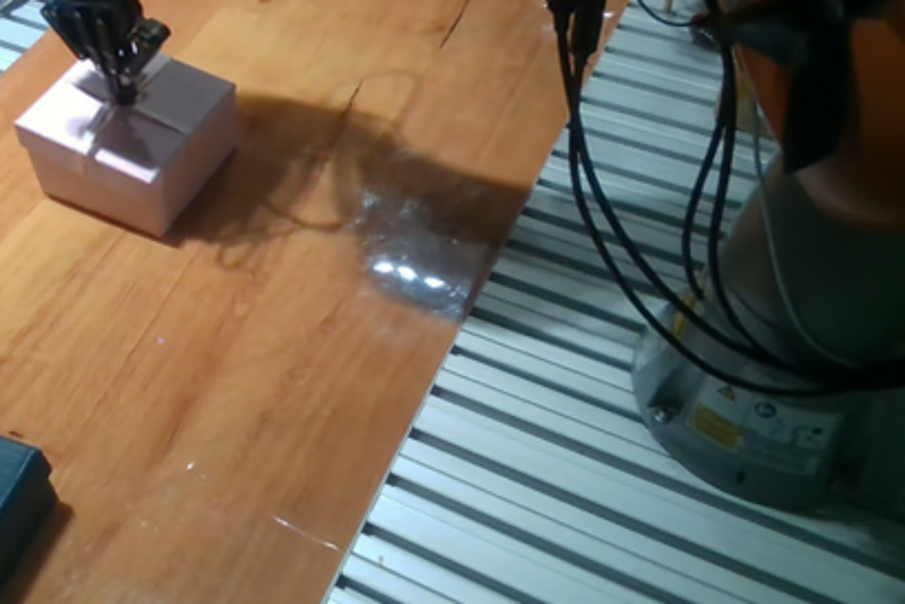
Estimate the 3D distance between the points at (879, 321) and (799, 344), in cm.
4.9
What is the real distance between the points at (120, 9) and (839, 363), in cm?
61.8
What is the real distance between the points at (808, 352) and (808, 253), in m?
0.066
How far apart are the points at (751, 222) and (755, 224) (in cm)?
0.4
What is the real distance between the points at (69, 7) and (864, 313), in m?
0.675
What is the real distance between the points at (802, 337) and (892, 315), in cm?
5.6
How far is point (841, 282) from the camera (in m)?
0.655
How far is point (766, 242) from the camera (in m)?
0.680
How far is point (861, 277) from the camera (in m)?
0.652
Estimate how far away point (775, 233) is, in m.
0.678
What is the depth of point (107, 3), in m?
0.877
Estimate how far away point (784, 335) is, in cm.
67.1
